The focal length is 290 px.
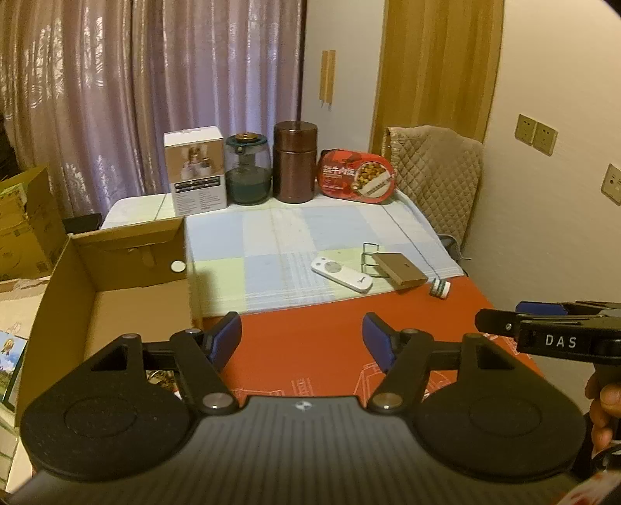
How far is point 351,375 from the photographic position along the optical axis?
0.368 meters

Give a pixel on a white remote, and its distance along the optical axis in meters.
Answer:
[342, 274], 0.516 meters

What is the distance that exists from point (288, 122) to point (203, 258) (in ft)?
1.299

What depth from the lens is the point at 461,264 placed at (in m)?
1.135

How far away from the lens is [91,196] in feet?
4.650

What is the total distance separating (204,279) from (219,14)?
1346 millimetres

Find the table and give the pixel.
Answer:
[310, 330]

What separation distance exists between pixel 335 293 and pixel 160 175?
1347mm

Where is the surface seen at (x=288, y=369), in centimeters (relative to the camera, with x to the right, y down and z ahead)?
(-2.0, 16.8, 37.3)

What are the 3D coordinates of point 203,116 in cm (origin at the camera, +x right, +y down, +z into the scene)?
(-52.9, -69.2, 136.7)

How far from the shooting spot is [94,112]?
1.131 meters

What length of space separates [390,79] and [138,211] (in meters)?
0.780

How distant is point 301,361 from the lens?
383mm

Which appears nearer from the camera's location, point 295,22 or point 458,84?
point 458,84

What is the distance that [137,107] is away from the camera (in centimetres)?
116.7

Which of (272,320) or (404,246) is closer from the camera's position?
(272,320)

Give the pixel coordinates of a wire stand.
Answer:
[366, 254]

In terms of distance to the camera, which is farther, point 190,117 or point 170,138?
point 190,117

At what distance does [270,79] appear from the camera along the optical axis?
136.0 centimetres

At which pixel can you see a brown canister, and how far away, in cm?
(294,161), 68.0 cm

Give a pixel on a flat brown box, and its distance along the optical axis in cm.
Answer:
(401, 267), 52.2 cm

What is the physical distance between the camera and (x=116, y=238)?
39.6 centimetres

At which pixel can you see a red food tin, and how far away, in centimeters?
(357, 177), 73.6 centimeters
